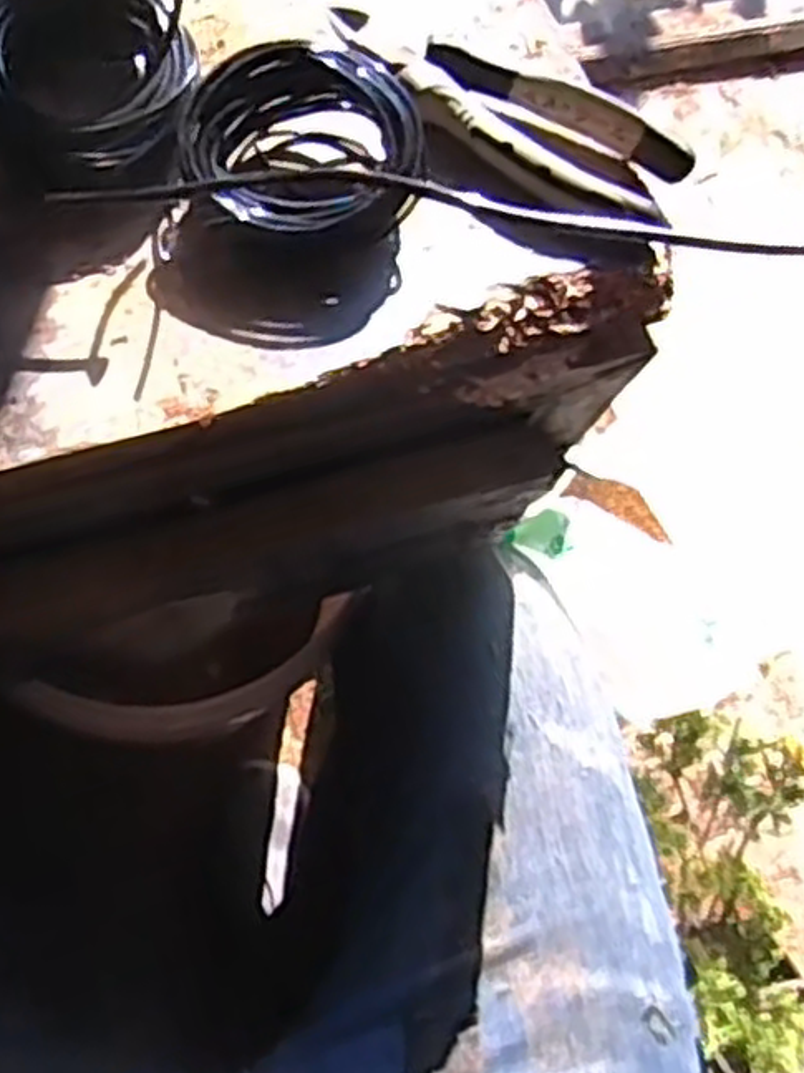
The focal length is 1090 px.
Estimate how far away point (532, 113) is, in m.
0.427
